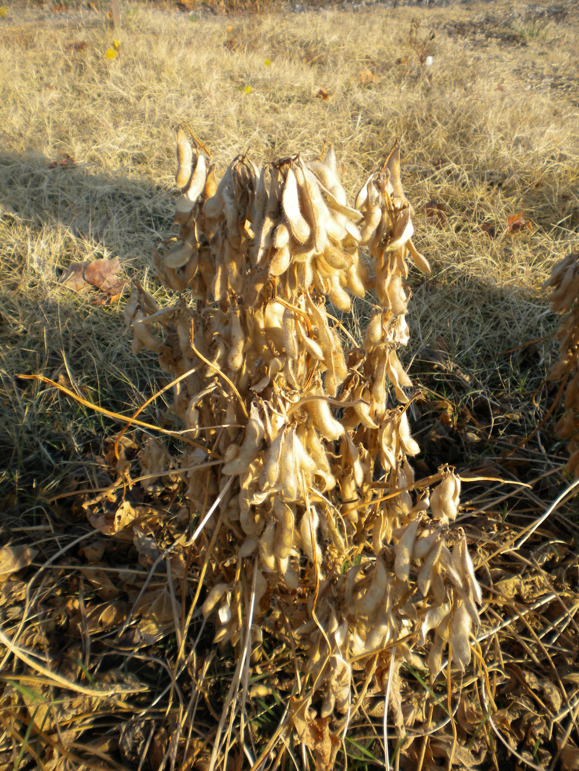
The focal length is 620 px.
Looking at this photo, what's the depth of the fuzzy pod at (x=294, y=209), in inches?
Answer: 16.0 inches
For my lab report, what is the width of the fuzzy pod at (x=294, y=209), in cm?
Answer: 1.0 centimetres
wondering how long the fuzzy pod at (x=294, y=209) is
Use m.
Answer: 0.049 metres
